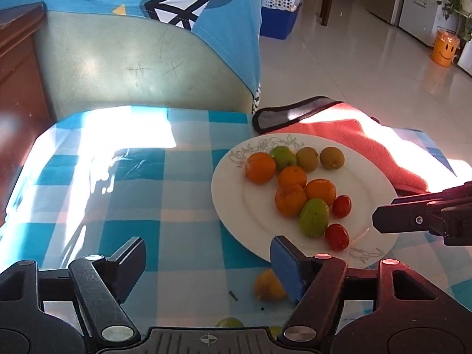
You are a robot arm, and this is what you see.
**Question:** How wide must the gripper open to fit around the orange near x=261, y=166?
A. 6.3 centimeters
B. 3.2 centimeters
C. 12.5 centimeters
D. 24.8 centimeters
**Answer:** B

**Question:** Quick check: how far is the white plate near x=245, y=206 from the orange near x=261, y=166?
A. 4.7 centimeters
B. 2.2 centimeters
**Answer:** A

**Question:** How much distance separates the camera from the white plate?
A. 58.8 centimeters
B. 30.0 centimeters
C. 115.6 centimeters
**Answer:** B

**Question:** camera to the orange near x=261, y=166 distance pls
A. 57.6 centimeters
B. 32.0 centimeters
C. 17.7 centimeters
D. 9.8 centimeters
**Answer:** B

